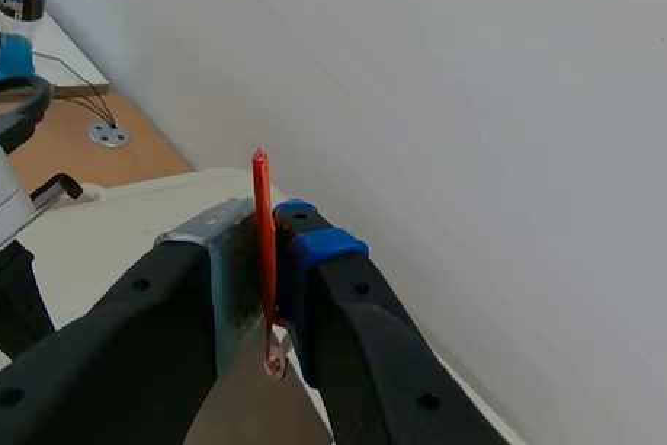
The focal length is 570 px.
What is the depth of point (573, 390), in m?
0.668
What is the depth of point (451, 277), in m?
0.744
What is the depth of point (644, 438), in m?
0.627
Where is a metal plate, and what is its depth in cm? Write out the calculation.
Location: (106, 135)
Endpoints: (87, 130), (130, 139)
Apparent size = √((130 - 87)² + (139 - 130)²) = 44 px
Real size ≈ 7.4 cm
Depth = focal length × real size / apparent size = 570 × 7.4 / 44 = 95.9 cm
